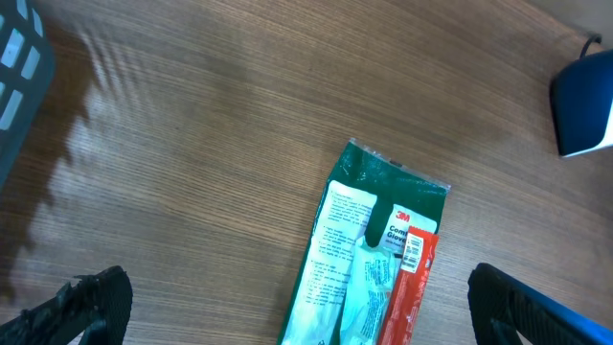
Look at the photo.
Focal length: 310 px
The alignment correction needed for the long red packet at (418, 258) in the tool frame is 0.113m right and 0.146m down.
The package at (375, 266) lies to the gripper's right.
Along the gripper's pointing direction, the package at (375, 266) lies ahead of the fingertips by 0.154m.
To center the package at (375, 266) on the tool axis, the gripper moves 0.065m right and 0.136m down.
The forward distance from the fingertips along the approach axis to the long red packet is 0.177m.
